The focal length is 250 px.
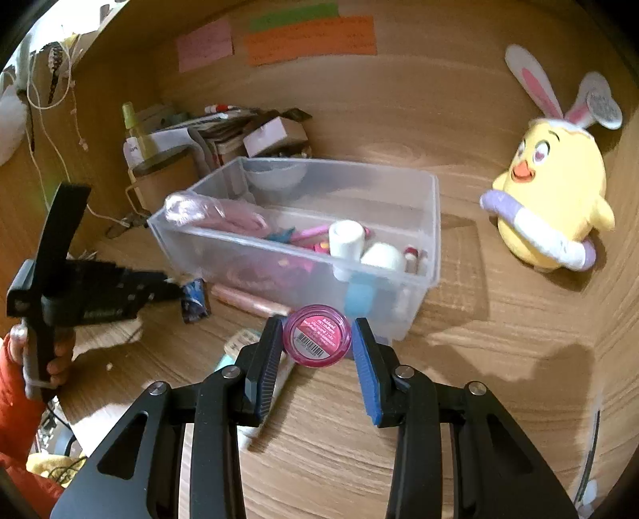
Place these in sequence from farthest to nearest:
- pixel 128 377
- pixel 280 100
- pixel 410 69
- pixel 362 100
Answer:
pixel 280 100 > pixel 362 100 > pixel 410 69 > pixel 128 377

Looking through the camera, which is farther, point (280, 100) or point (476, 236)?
point (280, 100)

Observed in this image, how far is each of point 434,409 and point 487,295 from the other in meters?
0.194

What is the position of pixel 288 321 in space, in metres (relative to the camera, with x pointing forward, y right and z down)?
(0.129, -0.014, 0.030)

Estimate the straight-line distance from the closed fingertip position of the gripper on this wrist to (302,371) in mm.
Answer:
57

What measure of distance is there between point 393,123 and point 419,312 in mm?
264

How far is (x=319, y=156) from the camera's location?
0.377 m

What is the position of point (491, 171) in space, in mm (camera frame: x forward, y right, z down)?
(273, 258, -138)

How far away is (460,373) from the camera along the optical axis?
0.148 m

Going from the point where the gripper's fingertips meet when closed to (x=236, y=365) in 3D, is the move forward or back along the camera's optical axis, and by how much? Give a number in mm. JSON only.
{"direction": "back", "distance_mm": 45}

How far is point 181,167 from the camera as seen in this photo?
0.270 metres

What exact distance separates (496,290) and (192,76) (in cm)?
59.5

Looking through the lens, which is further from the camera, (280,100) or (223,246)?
(280,100)

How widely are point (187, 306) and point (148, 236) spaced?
0.674ft

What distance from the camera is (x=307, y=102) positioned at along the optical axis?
1.051ft

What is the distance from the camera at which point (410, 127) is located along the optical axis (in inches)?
11.45

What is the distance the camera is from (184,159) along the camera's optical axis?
10.62 inches

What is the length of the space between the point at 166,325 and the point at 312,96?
362 mm

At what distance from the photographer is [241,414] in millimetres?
65

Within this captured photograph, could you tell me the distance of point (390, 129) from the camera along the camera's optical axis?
305mm

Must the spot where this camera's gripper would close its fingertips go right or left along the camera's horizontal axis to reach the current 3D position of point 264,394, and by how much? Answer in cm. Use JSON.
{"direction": "left", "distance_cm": 1.9}

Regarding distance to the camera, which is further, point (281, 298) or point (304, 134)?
point (304, 134)

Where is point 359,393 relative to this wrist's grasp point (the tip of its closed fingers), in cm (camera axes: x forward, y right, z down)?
(2.2, 2.9, 5.1)

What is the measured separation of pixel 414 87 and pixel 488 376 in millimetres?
342

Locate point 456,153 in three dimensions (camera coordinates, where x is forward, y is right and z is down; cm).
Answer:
(28.5, 20.2, -16.0)

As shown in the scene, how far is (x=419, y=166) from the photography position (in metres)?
0.324

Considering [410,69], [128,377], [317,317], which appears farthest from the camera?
[410,69]
